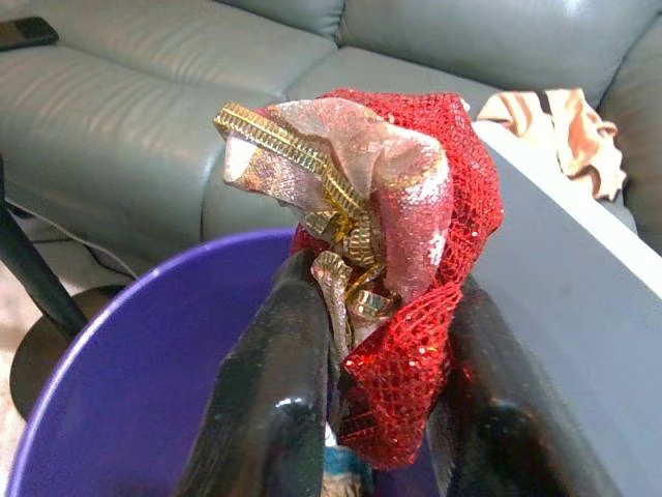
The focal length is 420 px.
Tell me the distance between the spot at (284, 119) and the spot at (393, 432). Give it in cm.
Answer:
5.5 centimeters
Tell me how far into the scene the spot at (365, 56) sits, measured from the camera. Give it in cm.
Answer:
82.5 centimeters
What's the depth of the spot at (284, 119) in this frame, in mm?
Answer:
74 millimeters
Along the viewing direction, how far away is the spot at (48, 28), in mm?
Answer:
706 millimeters
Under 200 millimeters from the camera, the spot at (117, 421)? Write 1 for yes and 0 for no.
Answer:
0
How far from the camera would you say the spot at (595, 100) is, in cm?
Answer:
74.8 centimeters
